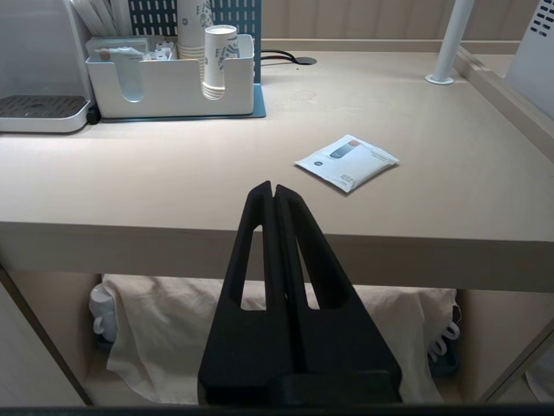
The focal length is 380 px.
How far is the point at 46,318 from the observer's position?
24.14 inches

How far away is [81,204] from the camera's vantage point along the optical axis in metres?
0.466

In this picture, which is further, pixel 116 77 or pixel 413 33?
pixel 413 33

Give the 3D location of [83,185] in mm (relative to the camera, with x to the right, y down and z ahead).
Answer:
(-271, -32, 499)

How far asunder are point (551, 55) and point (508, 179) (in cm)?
26.5

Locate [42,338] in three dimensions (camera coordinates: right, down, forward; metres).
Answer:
(-0.407, 0.227, 0.608)

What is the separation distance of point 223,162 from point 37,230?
0.267m

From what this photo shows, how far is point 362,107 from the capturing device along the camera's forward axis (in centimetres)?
71.7

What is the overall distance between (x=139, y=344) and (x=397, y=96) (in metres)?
0.729

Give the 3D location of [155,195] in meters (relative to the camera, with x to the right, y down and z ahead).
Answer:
(-0.163, -0.017, 0.488)

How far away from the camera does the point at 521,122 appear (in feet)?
2.167

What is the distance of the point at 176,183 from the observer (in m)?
0.510

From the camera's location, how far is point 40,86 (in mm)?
647

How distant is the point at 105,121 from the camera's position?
0.646m

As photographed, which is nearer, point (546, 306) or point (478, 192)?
point (478, 192)

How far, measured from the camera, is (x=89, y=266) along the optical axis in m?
0.490

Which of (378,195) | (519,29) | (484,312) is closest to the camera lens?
(378,195)

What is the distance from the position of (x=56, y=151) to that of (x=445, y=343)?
81.9 centimetres

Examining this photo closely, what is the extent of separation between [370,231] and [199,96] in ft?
1.244

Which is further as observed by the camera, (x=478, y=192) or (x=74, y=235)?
(x=478, y=192)

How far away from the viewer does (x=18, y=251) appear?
0.475m

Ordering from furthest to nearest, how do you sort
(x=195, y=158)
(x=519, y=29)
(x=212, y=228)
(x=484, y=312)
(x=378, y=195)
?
(x=519, y=29)
(x=484, y=312)
(x=195, y=158)
(x=378, y=195)
(x=212, y=228)

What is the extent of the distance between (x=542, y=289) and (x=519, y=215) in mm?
114
